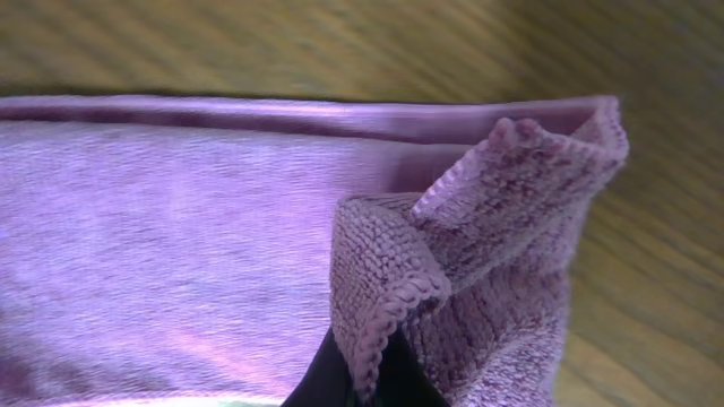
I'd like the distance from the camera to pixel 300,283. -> 13.8 centimetres.
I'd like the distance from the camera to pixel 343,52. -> 12.6 centimetres.
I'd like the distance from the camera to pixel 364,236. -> 9.2 centimetres.
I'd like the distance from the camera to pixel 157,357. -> 13.9 centimetres.
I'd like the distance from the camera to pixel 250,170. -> 12.9 centimetres.
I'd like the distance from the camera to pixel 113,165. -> 12.6 centimetres.
